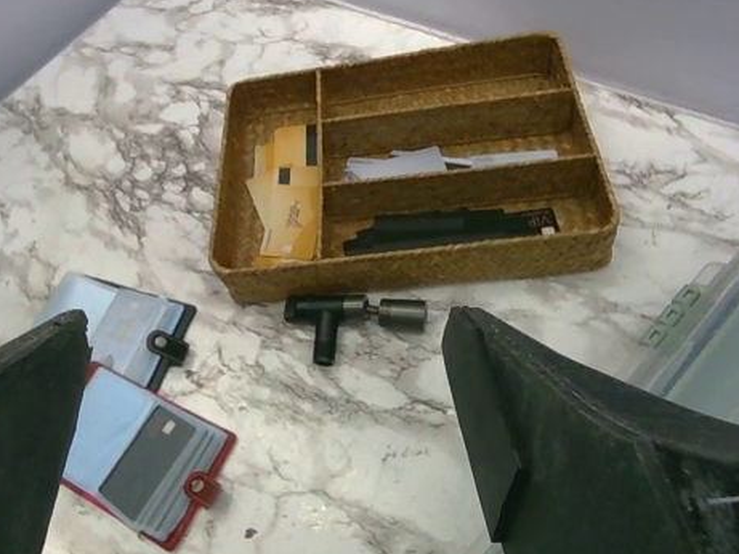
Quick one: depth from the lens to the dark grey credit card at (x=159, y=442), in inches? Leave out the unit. 20.9
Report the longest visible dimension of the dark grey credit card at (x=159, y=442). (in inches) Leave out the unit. 3.4
